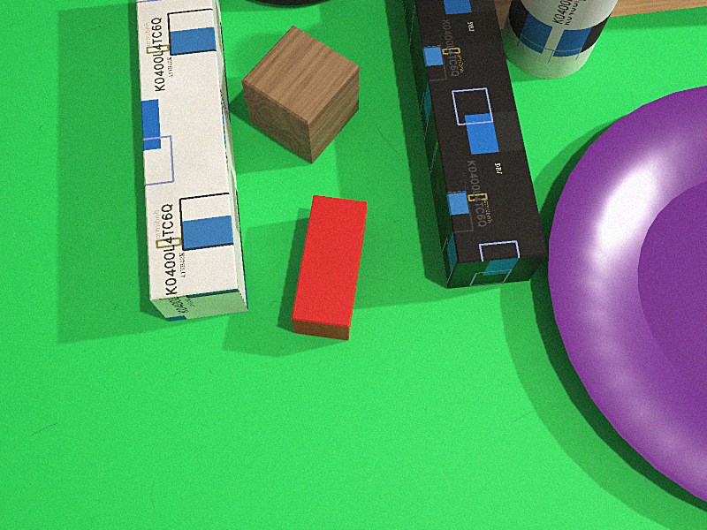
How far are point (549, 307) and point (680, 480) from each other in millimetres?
99

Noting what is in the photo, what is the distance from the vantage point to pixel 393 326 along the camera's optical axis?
0.362m

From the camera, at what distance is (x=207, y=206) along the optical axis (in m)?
0.342

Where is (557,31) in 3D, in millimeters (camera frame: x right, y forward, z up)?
(107, 374, 123)

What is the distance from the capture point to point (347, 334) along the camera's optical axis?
34.6cm

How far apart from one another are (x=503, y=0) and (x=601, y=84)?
0.079 metres

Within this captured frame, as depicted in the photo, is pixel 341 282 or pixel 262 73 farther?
pixel 262 73

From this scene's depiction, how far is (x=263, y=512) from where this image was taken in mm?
331

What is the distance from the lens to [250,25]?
42.5cm

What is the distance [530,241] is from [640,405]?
0.305 ft

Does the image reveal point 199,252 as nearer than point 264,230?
Yes

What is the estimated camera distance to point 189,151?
0.352m

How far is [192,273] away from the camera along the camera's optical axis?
33.0cm

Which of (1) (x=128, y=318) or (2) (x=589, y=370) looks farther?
(1) (x=128, y=318)

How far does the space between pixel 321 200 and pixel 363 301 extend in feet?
0.185

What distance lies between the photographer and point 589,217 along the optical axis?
36.8 centimetres

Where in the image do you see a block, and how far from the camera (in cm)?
[302, 94], 35.8 cm

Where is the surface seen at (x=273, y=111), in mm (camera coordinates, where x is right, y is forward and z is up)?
(-41, 368, 79)
